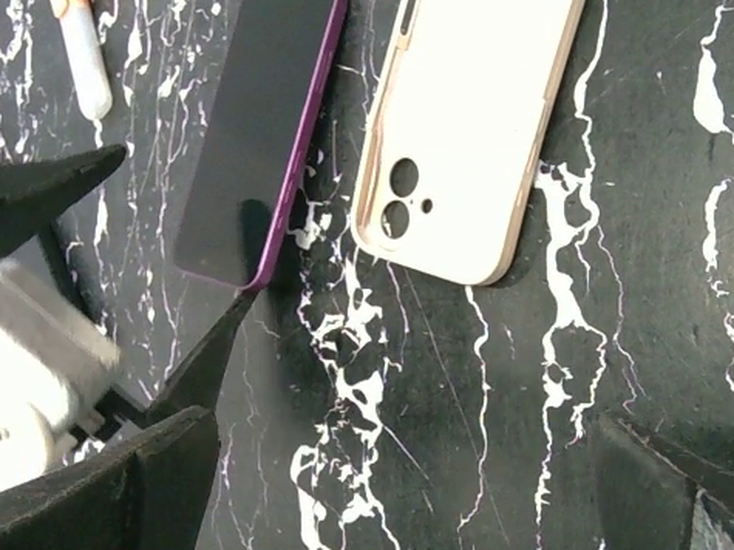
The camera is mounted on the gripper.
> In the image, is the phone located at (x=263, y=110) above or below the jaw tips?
The phone located at (x=263, y=110) appears above the jaw tips in the image.
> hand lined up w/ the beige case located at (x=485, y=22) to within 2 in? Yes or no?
Yes
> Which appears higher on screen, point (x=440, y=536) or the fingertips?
In the photo, the fingertips appear higher than point (x=440, y=536).
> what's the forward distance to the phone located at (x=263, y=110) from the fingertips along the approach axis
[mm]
Still 208 mm.
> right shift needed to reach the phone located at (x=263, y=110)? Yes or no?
No
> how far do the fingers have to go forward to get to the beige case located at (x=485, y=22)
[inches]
Around 6.8 in forward.
